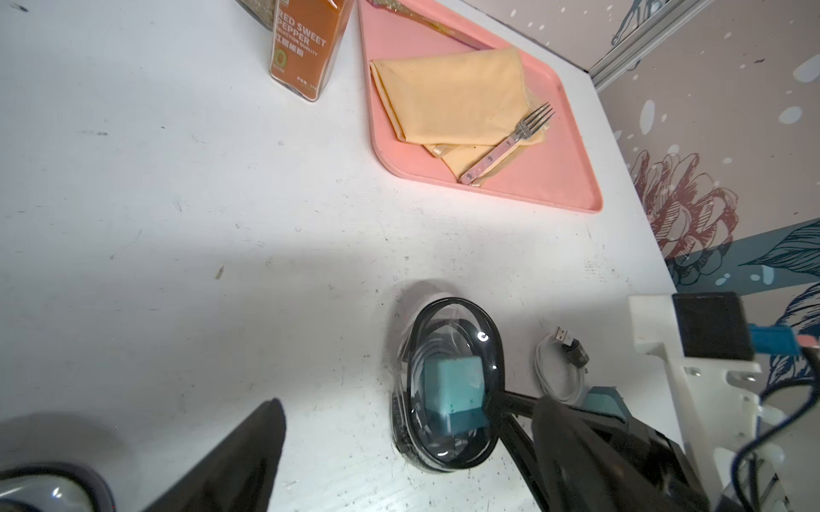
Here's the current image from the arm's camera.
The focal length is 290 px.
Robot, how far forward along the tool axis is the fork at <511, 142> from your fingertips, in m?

0.319m

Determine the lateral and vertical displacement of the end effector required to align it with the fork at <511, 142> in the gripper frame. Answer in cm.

Right 13.0cm, up 3.8cm

